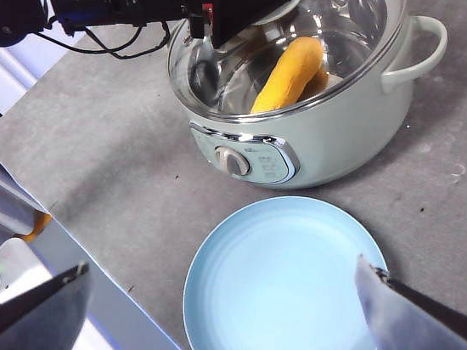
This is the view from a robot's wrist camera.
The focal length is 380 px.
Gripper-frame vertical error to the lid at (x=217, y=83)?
up 1.4 in

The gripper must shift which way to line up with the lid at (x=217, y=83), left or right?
left

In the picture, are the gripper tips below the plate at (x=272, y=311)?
no

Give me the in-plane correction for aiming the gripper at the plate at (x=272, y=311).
right 1.8 in and down 6.5 in

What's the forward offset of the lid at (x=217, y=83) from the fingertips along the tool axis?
15.0 in

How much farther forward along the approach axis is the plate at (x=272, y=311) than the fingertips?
7.7 in

